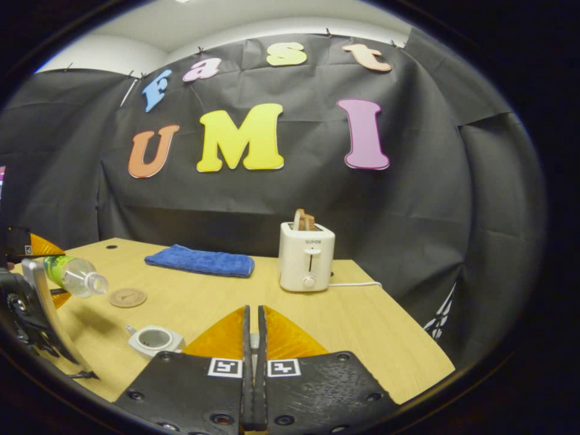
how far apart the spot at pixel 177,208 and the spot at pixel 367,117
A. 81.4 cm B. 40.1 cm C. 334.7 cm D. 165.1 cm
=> A. 81.4 cm
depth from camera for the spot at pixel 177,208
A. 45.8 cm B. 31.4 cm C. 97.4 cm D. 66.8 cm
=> D. 66.8 cm
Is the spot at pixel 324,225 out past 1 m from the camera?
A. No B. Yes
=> A. No
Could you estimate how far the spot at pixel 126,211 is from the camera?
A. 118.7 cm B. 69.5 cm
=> B. 69.5 cm
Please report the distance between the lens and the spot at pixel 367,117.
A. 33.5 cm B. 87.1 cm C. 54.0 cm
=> C. 54.0 cm
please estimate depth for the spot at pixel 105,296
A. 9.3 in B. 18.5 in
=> A. 9.3 in
